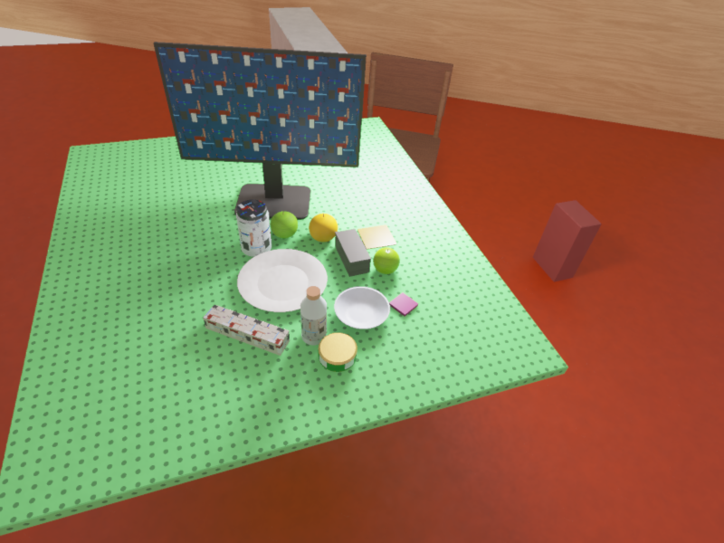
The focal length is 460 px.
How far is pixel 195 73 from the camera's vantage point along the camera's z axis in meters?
1.148

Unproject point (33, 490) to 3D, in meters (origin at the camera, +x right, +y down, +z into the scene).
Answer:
(-0.563, 0.375, 0.792)

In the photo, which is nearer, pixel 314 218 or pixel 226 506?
pixel 314 218

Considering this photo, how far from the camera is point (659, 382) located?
2.031m

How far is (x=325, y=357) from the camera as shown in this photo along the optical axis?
0.982m

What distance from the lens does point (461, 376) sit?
101.1 cm

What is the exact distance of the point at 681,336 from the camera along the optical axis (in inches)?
87.90

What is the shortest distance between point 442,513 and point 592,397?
2.763ft

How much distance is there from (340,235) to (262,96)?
1.347 feet

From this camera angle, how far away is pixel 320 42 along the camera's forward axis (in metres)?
2.653

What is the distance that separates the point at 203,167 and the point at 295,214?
1.342 feet

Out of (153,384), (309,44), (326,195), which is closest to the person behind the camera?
(153,384)

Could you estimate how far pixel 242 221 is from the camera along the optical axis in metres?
1.161

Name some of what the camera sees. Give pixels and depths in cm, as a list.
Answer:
- can (338,352): 99.4 cm
- plate (280,279): 118.4 cm
- box (247,329): 101.7 cm
- jar (253,227): 116.8 cm

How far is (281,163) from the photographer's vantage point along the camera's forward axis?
52.27 inches

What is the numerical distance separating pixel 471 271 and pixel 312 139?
56.6cm

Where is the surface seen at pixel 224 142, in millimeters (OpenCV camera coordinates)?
(-380, -357, 1279)

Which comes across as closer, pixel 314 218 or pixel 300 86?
pixel 300 86
